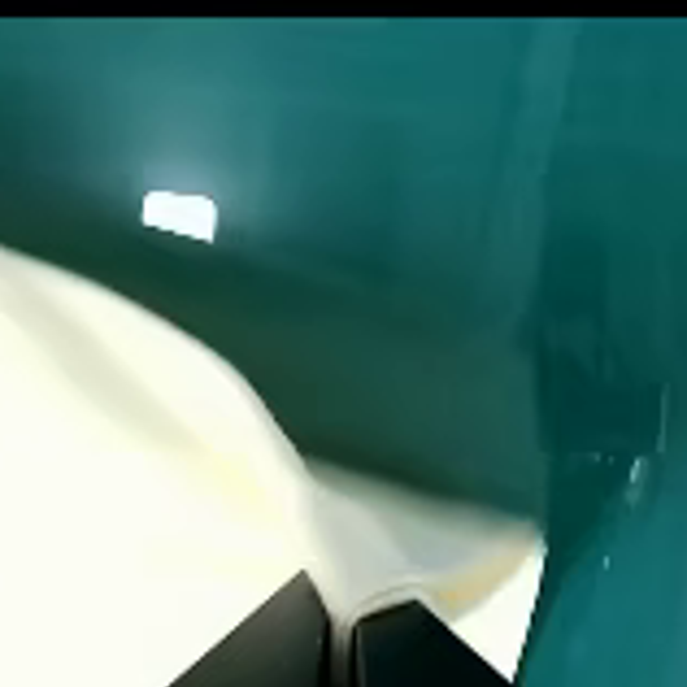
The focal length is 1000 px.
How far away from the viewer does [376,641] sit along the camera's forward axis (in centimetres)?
13.2

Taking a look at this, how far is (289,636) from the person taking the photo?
0.424 ft

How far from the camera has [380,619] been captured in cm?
13.9

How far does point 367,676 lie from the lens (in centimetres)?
12.4

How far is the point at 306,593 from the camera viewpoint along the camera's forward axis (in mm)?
146
